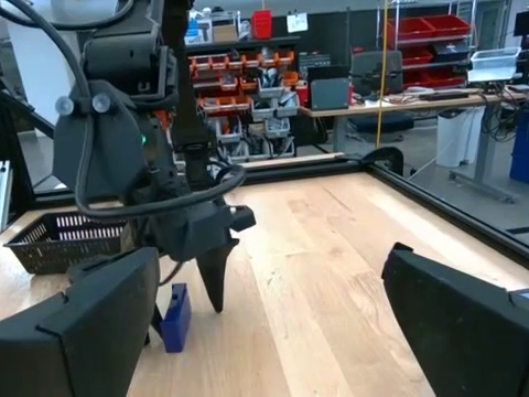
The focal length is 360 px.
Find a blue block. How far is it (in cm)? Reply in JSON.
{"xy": [179, 315], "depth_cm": 33.2}
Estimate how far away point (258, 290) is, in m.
0.41
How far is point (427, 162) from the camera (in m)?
3.35
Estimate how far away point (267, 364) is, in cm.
30.5
